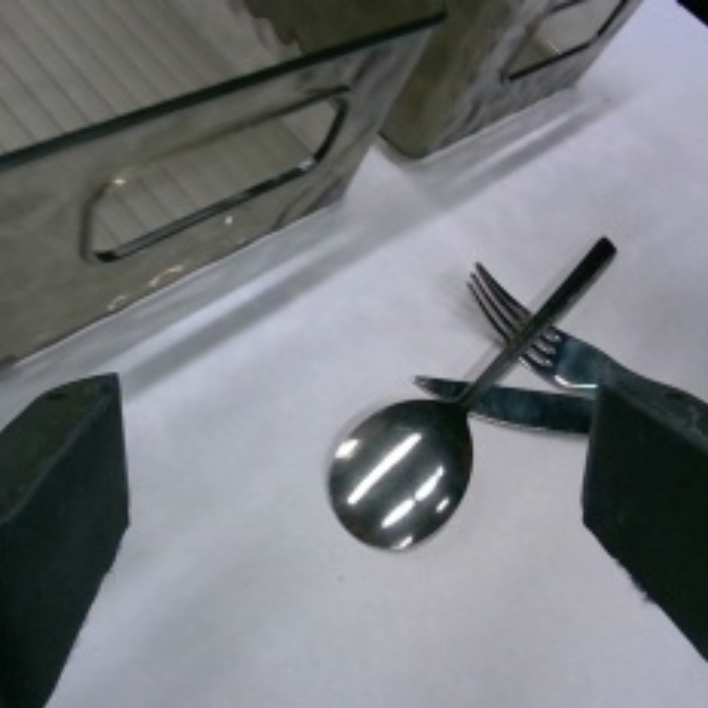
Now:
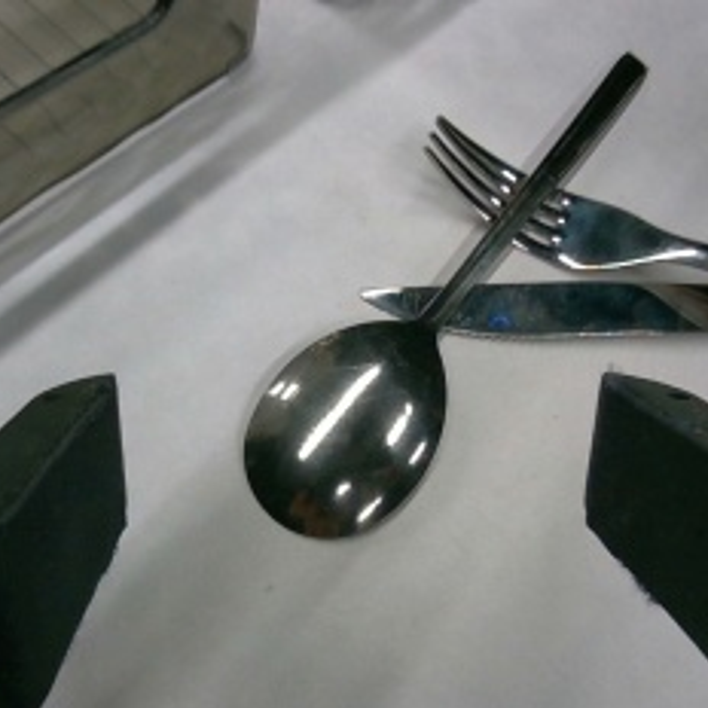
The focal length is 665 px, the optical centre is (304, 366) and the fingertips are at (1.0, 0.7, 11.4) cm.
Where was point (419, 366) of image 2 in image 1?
[456, 435]
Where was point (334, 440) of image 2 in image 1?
[389, 481]
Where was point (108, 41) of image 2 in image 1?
[278, 176]
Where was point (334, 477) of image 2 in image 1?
[386, 508]
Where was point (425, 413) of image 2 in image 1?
[454, 471]
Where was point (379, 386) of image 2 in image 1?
[423, 446]
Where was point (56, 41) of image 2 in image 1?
[249, 172]
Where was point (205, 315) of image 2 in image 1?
[305, 376]
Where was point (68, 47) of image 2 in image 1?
[254, 177]
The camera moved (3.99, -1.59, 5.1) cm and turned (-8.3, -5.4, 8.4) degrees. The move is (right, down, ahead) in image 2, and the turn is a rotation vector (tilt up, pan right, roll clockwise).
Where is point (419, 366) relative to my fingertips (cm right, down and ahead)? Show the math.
Match in image 1: (456, 435)
Lens distortion: small
Corrected for the turn = (456, 435) rotated by (8.3, 5.4, -8.4) degrees = (525, 311)
Disparity in x = 525 − 419 = 106 px
Pixels from centre = 525 − 304 = 221 px
Depth = (focal length × move right − pixels from centre × move ahead) ÷ disparity = (665 × 3.99 − 221 × 5.1) ÷ 106 = (2653.35 − 1127.1) ÷ 106 = 1526.25 ÷ 106 = 14.4 cm
Right of the camera = (x − centre x) × depth ÷ focal length = (419 − 304) × 14.4 ÷ 665 = 2.5 cm
Down from the camera = (y − centre y) × depth ÷ focal length = (366 − 366) × 14.4 ÷ 665 = 0.0 cm
From the fingertips = (right, down, depth) − fingertips = (2.5, 0.0, 14.4) − (1.0, 0.7, 11.4) = (1.5, -0.7, 3.0) cm
Between the fingers? no
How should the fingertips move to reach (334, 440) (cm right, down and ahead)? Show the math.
Match in image 1: (389, 481)
Lens distortion: small
Corrected for the turn = (389, 481) rotated by (8.3, 5.4, -8.4) degrees = (461, 367)
Disparity in x = 461 − 334 = 127 px
Pixels from centre = 461 − 304 = 157 px
Depth = (focal length × move right − pixels from centre × move ahead) ÷ disparity = (665 × 3.99 − 157 × 5.1) ÷ 127 = (2653.35 − 800.7) ÷ 127 = 1852.65 ÷ 127 = 14.6 cm
Right of the camera = (x − centre x) × depth ÷ focal length = (334 − 304) × 14.6 ÷ 665 = 0.7 cm
Down from the camera = (y − centre y) × depth ÷ focal length = (440 − 366) × 14.6 ÷ 665 = 1.6 cm
From the fingertips = (right, down, depth) − fingertips = (0.7, 1.6, 14.6) − (1.0, 0.7, 11.4) = (-0.3, 0.9, 3.2) cm
Between the fingers? no
